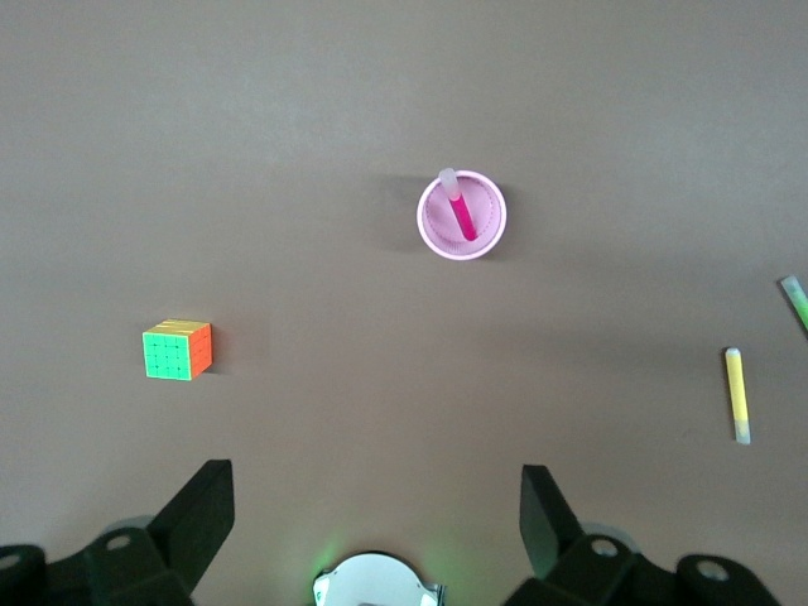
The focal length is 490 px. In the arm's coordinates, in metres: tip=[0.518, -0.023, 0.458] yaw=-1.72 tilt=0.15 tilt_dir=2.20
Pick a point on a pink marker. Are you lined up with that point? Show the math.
Pink marker: at (447, 176)
Going straight down, the gripper lands at: (437, 288)
Gap right in the picture ~ 0.016 m
Gap up in the picture ~ 0.127 m
Picture right, in the arm's axes = (cos(yaw), sin(yaw)) = (cos(-1.72), sin(-1.72)) = (-0.149, -0.989)
Picture up, in the arm's axes = (-sin(yaw), cos(yaw)) = (0.989, -0.149)
Move = gap right * picture right + gap up * picture up = 0.016 * (-0.149, -0.989) + 0.127 * (0.989, -0.149) = (0.123, -0.035) m
New position = tip + move = (0.518, -0.023) + (0.123, -0.035) = (0.641, -0.058) m
Length of the move = sqrt(0.123**2 + (-0.035)**2) = 0.128 m
Lined up (within 0.02 m)? 0.128 >= 0.02, so no
